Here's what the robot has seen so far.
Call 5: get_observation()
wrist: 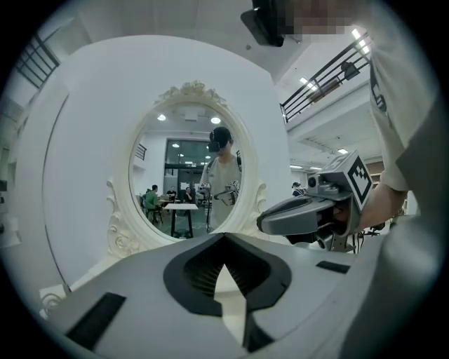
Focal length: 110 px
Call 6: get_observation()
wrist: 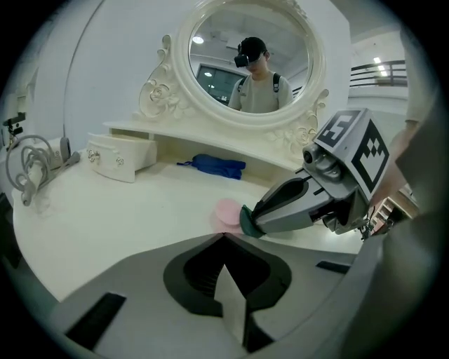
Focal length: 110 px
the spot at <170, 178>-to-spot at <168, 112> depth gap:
0.2 ft
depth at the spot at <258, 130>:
1.0 ft
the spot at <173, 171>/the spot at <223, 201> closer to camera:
the spot at <223, 201>
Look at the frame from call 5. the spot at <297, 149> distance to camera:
11.0 ft
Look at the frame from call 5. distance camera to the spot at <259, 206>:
1.3 ft
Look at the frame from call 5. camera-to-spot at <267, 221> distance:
0.4 ft
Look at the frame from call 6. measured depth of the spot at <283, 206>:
0.4 ft
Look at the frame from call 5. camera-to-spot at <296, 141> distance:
8.6 ft
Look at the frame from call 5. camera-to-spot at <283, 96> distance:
9.6 ft
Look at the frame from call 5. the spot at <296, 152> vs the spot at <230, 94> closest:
the spot at <230, 94>
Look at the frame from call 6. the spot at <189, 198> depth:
0.6 ft
